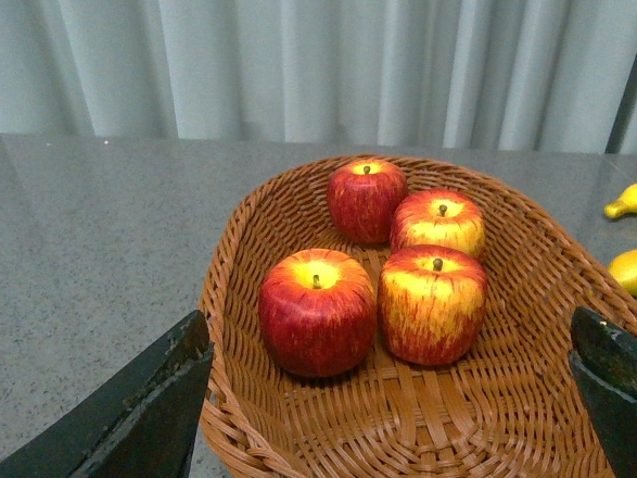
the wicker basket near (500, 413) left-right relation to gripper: Right
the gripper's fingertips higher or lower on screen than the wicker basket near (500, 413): Higher
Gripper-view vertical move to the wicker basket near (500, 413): Down
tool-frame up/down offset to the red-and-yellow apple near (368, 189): 3.1 inches down
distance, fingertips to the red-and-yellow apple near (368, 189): 9.7 inches
